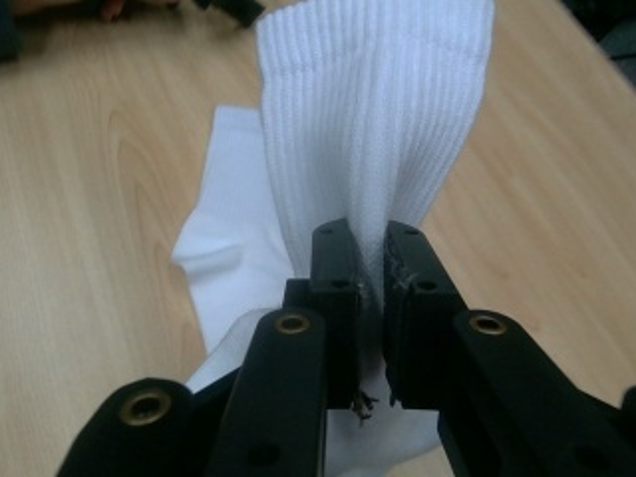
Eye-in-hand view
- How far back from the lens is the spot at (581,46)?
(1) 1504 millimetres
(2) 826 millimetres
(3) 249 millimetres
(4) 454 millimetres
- (4) 454 millimetres
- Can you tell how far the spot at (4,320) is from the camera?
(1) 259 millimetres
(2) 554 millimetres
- (1) 259 millimetres
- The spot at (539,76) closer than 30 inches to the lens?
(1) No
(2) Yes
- (2) Yes
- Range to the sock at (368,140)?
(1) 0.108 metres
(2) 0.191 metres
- (1) 0.108 metres
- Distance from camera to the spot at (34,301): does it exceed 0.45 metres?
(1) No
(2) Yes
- (1) No
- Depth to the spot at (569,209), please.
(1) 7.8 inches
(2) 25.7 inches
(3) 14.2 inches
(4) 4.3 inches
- (3) 14.2 inches
